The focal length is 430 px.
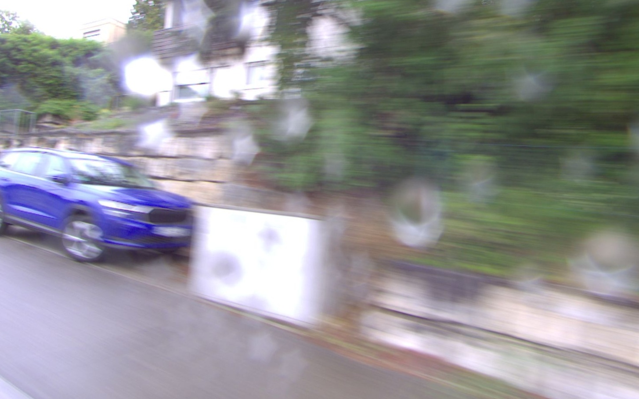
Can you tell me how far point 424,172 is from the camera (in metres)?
6.12

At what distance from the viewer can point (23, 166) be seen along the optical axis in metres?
8.19

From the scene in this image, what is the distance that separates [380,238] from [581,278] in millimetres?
2379

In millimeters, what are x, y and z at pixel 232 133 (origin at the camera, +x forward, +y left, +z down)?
(8540, 1669, -1232)

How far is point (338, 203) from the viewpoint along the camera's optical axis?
20.9 feet

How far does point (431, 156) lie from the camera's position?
6153 millimetres

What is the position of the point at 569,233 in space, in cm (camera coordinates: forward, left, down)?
(421, -252, 33)

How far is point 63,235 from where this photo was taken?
23.1ft

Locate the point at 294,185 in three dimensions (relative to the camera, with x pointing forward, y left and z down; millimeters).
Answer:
(6576, 366, -210)

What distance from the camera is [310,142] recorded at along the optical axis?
6583 millimetres

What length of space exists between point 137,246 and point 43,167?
2.64 m

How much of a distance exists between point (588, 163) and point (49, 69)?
1906cm

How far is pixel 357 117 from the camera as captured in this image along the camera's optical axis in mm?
5980

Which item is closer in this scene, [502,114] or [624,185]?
[624,185]

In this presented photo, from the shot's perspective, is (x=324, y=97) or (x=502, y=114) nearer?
(x=502, y=114)

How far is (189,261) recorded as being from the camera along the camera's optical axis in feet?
25.6

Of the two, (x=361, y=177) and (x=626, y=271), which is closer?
(x=626, y=271)

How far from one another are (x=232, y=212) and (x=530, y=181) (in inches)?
147

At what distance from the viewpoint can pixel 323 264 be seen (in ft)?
15.5

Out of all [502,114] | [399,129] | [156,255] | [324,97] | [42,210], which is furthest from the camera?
[156,255]

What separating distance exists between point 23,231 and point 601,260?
10.2 metres

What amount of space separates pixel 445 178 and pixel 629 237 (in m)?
2.49

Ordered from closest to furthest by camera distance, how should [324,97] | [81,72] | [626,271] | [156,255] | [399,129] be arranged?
[626,271]
[399,129]
[324,97]
[156,255]
[81,72]
